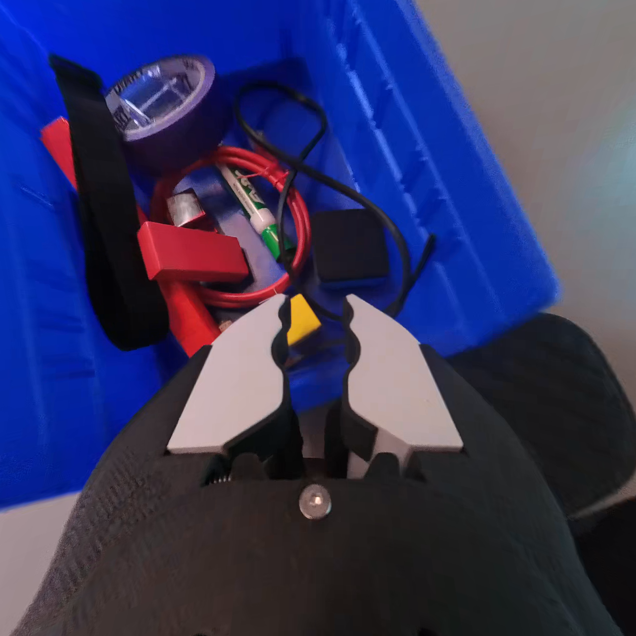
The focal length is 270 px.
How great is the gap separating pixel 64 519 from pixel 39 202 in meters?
0.194

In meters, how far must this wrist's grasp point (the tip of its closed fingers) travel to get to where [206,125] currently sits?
0.140

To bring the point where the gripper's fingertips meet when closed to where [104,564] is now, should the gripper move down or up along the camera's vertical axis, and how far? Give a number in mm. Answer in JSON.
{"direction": "down", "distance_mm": 49}

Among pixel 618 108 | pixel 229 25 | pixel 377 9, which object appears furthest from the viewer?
pixel 618 108

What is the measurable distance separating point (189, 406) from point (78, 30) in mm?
281

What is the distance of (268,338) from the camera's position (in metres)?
0.096

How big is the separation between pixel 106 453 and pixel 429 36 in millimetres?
194

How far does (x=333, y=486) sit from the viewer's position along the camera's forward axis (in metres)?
0.051

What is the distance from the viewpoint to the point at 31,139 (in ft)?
0.493

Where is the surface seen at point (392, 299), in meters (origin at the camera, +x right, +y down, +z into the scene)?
(0.056, -0.014, 0.201)

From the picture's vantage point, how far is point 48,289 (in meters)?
0.128

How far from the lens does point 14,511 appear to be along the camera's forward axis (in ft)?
0.564

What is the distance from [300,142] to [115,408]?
0.232m

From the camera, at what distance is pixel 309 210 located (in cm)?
21.3

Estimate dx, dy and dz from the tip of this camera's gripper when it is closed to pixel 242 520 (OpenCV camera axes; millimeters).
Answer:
(-13, 45, -97)

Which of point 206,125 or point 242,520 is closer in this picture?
point 242,520

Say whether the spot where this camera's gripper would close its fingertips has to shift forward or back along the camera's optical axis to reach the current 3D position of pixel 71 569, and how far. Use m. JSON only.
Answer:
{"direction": "back", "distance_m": 0.099}

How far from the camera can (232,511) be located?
48mm

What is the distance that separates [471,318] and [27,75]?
0.988ft

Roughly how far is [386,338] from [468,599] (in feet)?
0.219

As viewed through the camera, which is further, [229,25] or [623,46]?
[623,46]

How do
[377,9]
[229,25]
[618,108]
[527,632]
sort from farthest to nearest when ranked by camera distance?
[618,108] → [229,25] → [377,9] → [527,632]

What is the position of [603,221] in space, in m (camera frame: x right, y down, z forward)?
(0.239, -0.081, 0.224)

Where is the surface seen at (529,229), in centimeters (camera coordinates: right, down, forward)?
(8.3, -3.5, 10.4)

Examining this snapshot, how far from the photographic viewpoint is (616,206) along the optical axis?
0.743 ft

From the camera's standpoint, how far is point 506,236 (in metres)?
0.111

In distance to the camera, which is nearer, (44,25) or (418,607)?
(418,607)
